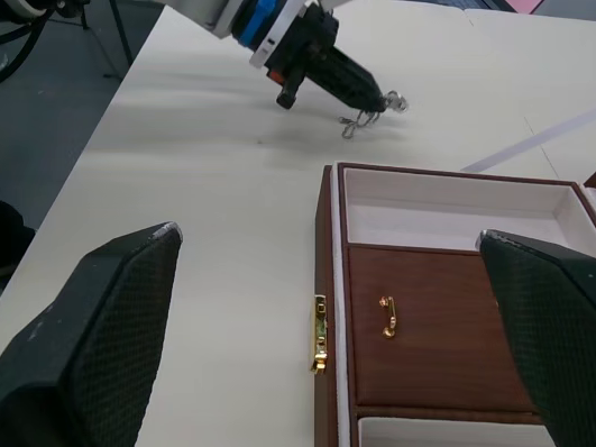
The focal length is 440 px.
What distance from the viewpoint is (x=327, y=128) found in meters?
0.369

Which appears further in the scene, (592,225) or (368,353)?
(592,225)

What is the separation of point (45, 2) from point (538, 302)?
336 millimetres

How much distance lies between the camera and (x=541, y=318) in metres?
0.079

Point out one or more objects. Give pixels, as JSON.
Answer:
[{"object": "chain", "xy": [394, 101]}]

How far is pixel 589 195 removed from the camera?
276 millimetres

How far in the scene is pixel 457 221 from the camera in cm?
29.2

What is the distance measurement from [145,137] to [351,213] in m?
0.183

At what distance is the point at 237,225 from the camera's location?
0.297m

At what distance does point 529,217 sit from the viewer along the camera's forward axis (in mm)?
296

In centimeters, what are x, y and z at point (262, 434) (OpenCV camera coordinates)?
(-1.7, 10.0, 21.2)

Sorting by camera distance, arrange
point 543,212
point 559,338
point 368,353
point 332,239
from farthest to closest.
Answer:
point 543,212 > point 332,239 > point 368,353 > point 559,338

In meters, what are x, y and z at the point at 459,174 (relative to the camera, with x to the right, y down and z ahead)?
(0.102, -0.031, 0.276)

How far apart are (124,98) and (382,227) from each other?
0.264 meters

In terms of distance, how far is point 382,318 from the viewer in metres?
0.198

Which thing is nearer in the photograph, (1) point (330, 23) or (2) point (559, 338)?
(2) point (559, 338)

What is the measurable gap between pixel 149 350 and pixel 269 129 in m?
0.300

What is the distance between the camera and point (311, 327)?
0.676ft
